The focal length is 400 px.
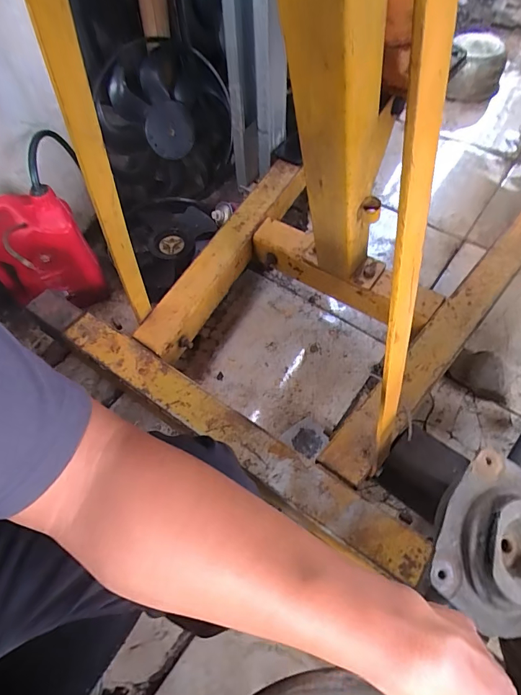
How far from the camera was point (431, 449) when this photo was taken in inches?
23.24

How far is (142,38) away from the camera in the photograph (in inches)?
34.34

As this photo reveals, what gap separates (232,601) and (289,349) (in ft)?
2.20

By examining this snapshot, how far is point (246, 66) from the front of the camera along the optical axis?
0.79 m

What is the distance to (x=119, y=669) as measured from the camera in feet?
2.01

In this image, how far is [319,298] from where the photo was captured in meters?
0.94

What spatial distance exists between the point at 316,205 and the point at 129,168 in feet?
1.95

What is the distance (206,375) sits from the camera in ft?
2.81

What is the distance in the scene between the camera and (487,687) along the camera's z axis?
22.4 centimetres

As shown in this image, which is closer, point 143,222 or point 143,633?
point 143,633

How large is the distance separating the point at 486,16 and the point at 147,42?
4.772 ft

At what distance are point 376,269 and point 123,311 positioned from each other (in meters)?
0.56

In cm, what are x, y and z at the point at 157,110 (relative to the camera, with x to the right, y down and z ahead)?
(-23.5, -54.3, 92.6)

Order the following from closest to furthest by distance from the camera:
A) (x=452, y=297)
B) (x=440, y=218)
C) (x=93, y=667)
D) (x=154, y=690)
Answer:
1. (x=93, y=667)
2. (x=154, y=690)
3. (x=452, y=297)
4. (x=440, y=218)

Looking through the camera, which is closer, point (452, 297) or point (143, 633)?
point (143, 633)

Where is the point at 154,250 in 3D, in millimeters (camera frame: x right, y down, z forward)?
(-253, -233, 970)

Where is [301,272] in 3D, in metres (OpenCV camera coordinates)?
(0.085, -0.155, 0.831)

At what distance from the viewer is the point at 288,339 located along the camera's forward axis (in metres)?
0.89

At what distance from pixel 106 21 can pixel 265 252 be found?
0.60 m

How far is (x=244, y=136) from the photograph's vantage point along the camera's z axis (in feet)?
3.18

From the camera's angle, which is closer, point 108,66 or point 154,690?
point 154,690

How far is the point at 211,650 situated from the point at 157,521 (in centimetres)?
54.1

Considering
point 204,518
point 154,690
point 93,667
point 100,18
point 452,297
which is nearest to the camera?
point 204,518
